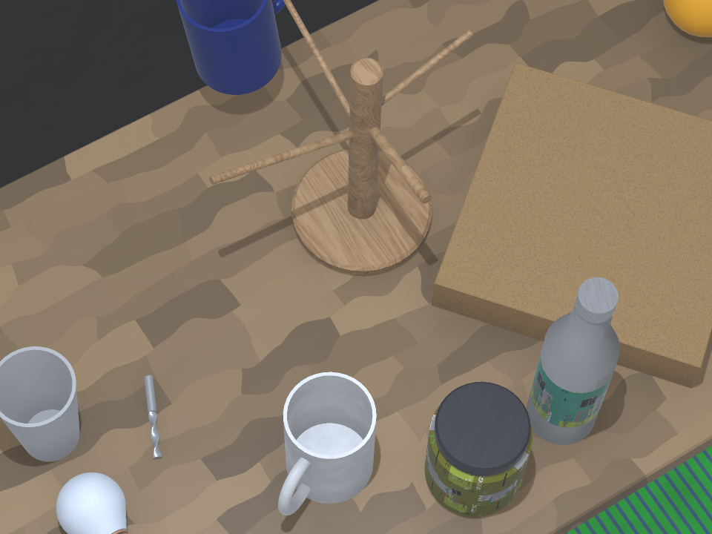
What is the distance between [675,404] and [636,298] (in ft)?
0.321

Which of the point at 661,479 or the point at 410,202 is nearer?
the point at 410,202

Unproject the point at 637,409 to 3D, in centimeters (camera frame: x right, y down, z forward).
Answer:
(24.2, 12.3, 151.3)

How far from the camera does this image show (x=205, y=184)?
1.606 metres

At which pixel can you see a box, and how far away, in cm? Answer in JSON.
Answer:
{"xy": [587, 216], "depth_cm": 154.5}

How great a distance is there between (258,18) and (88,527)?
1.463ft

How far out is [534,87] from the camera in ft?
5.266

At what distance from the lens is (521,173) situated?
1564mm

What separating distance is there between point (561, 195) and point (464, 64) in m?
0.190

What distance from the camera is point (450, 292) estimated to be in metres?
1.519

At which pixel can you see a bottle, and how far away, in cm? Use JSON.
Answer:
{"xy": [575, 366], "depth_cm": 136.4}

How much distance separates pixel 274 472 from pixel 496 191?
12.45 inches

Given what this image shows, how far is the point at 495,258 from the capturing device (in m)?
1.526

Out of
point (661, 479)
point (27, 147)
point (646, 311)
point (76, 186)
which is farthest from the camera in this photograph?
point (661, 479)

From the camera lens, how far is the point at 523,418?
1.392 meters

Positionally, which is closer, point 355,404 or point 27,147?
point 355,404

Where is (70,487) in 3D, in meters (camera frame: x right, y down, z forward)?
(-0.230, 0.178, 1.420)

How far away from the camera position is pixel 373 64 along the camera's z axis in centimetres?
138.5

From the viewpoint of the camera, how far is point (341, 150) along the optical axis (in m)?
1.612
